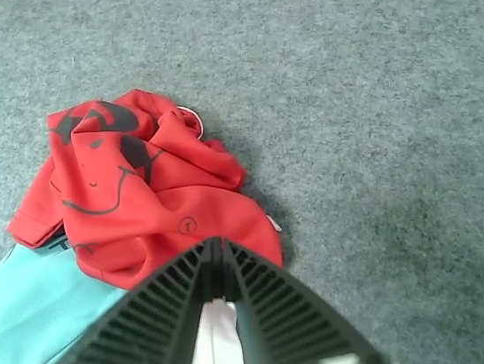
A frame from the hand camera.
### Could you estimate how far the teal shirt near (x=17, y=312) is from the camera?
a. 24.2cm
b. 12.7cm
a

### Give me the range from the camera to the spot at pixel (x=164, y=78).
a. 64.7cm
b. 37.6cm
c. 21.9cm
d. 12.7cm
b

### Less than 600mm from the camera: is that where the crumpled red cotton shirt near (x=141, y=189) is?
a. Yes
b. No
a

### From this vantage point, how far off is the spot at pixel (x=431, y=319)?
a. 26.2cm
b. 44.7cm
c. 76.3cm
a

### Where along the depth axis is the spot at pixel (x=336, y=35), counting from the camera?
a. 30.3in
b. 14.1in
b

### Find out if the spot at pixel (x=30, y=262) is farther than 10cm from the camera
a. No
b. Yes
b

